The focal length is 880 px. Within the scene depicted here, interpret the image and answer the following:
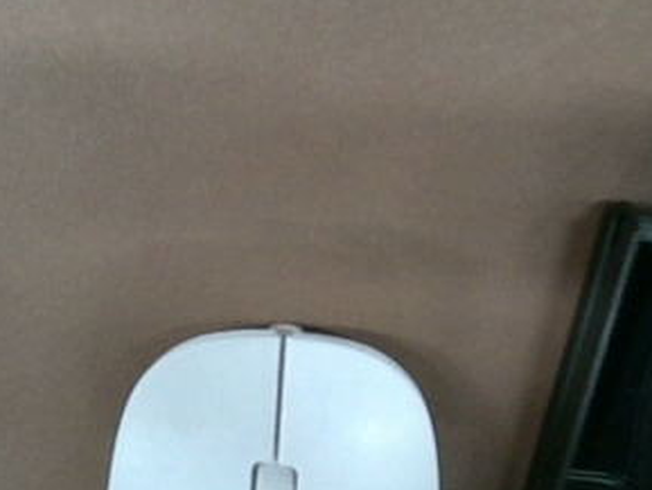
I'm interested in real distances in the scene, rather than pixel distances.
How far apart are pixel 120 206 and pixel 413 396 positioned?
0.195ft

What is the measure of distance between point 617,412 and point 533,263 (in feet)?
0.095

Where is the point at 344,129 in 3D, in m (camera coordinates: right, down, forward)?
(0.003, -0.019, 0.148)

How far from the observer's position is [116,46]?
14.5 cm

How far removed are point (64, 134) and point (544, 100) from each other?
8.1 centimetres

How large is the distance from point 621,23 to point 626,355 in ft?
0.178

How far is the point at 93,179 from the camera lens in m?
0.150

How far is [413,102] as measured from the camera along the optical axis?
0.147 m

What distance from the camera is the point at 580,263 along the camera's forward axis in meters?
0.153

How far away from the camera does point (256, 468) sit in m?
0.140

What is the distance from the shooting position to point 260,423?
0.140 meters

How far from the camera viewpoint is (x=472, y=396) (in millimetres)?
159

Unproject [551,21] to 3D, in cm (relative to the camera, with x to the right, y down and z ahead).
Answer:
(3.7, -3.6, 14.4)

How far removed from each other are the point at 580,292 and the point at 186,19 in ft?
0.268

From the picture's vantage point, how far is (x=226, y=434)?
14.1cm

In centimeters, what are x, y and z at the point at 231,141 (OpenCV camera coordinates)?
(-1.6, -1.7, 14.8)

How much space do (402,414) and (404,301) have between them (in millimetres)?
22

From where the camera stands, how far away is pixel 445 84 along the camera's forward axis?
0.146 meters
